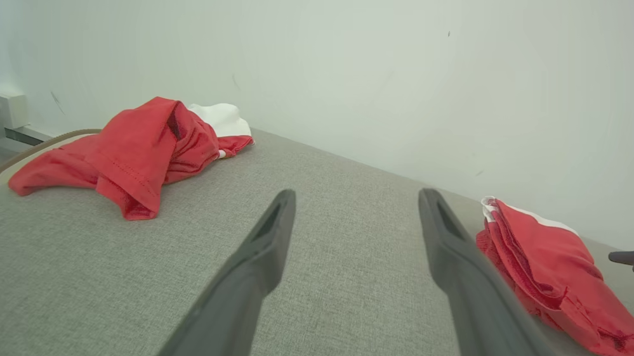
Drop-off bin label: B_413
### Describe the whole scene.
Two dark gripper fingers reach over a grey, textured surface that meets a plain pale wall. A crumpled red and white cloth item lies on the left, and another red and white one lies at the right edge. The middle of the surface is empty.

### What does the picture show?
Two bundles of red and white fabric lie on a grey surface near a pale wall, with a gripper's two fingers in front.

### Taking depth into account, what's the distance between the folded garment near x=549, y=272 and point x=165, y=308 in cm?
32.7 cm

### Can you tell if the folded garment near x=549, y=272 is more than 64 cm away from the camera? Reply YES or NO.
NO

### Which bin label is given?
The drop-off bin label is B_413.

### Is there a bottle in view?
No, there isn't.

